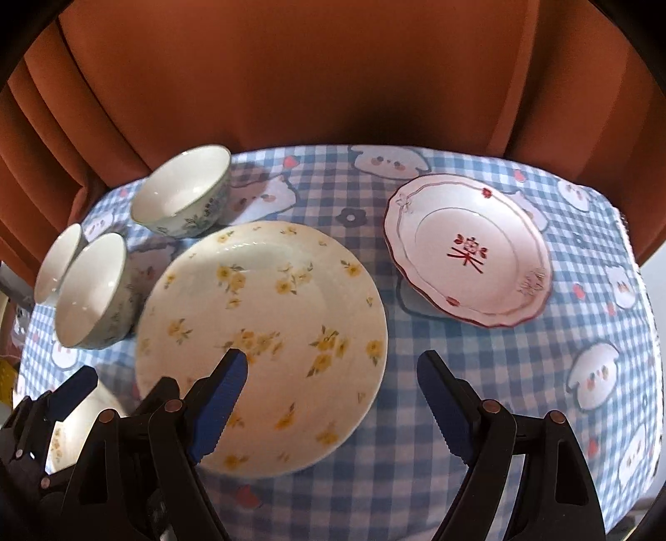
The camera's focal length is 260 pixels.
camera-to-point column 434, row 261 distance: 22.1 cm
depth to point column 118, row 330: 16.3 cm
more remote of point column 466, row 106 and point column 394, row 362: point column 466, row 106
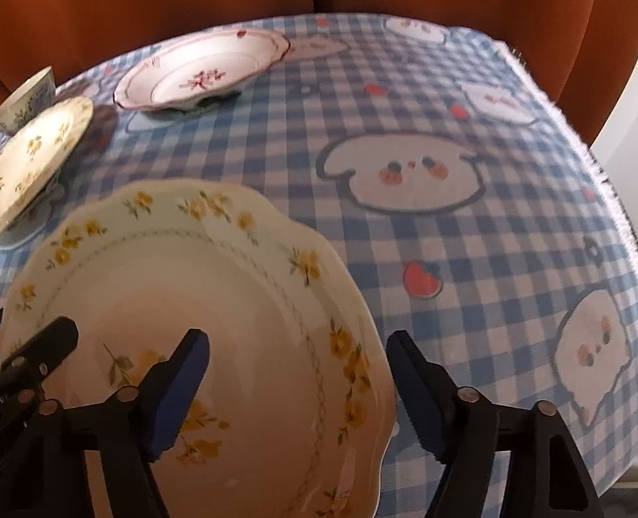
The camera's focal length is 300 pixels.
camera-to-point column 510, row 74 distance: 27.8 cm
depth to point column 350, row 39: 29.5 cm
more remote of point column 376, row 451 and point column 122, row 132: point column 122, row 132
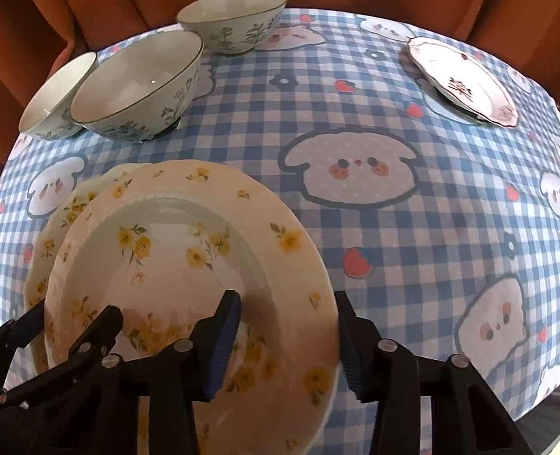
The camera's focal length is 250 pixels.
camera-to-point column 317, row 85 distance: 22.4 cm
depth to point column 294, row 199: 18.0 cm
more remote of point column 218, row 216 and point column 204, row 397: point column 218, row 216
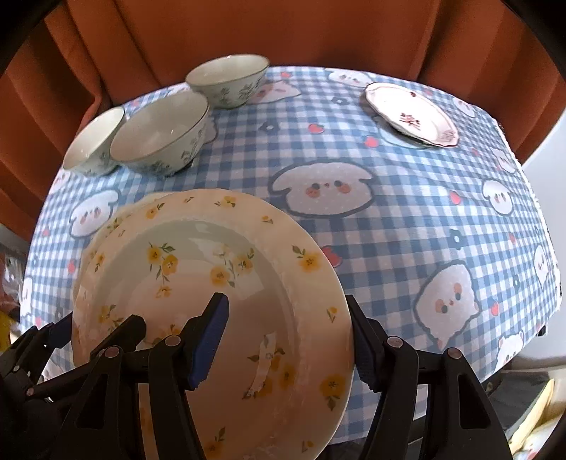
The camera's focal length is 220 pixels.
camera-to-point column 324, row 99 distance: 29.8 cm
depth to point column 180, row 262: 13.5 cm
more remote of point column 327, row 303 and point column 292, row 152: point column 292, row 152
